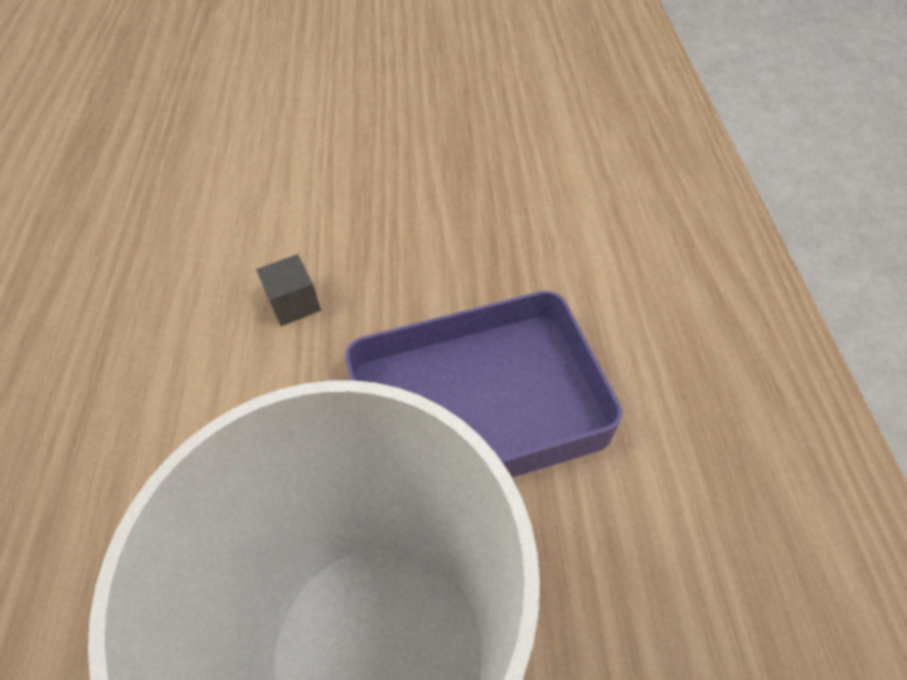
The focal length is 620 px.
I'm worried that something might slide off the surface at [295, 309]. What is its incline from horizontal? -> 90 deg
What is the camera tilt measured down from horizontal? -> 55 deg
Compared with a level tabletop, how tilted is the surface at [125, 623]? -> 89 deg
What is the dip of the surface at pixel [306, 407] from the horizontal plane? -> 89 deg
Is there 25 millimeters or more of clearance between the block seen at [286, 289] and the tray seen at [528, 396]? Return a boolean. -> true
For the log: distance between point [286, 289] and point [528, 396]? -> 129 millimeters
